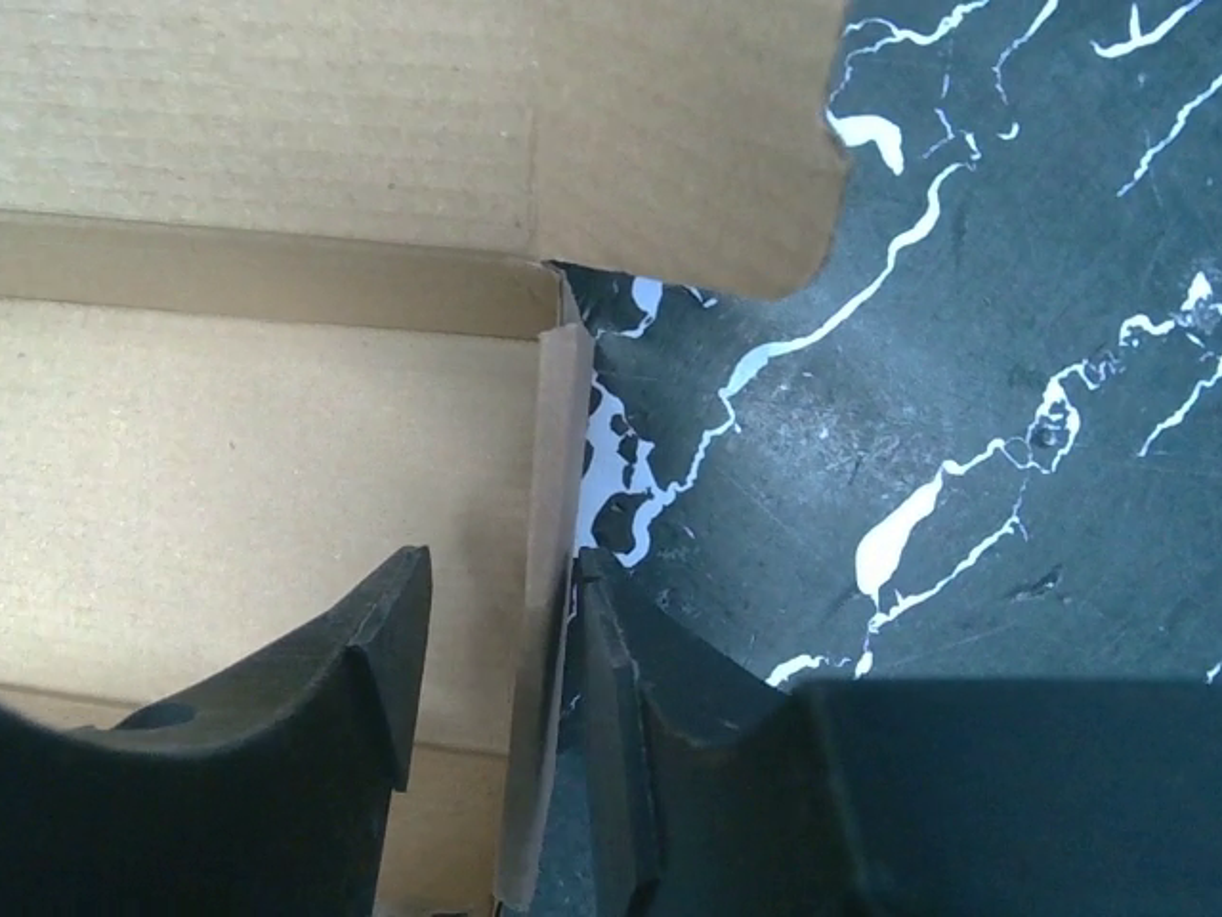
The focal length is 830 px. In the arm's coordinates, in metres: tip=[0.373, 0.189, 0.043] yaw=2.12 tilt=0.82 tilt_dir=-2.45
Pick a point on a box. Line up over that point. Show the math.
Box: pixel (161, 362)
Where the gripper would land: (519, 544)
Error right in the picture ~ -0.077 m
Error up in the picture ~ 0.039 m
Picture right, in the arm's axes = (cos(yaw), sin(yaw)) = (cos(2.12), sin(2.12)) = (-0.522, 0.853)
Picture up, in the arm's axes = (-sin(yaw), cos(yaw)) = (-0.853, -0.522)
Move = error right * picture right + error up * picture up = -0.077 * (-0.522, 0.853) + 0.039 * (-0.853, -0.522) = (0.007, -0.086) m
New position = tip + move = (0.373, 0.189) + (0.007, -0.086) = (0.380, 0.103) m
Length of the move = sqrt(0.007**2 + (-0.086)**2) = 0.086 m
Lined up already (within 0.02 m)? 0.086 >= 0.02, so no
